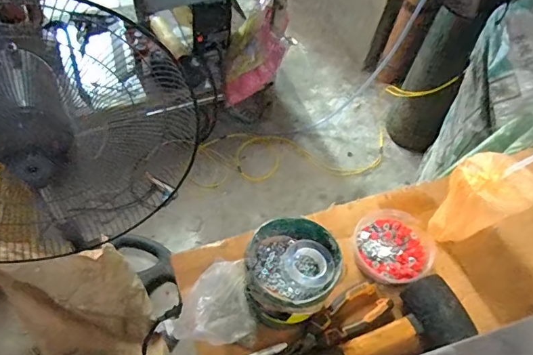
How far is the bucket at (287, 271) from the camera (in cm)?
55.4
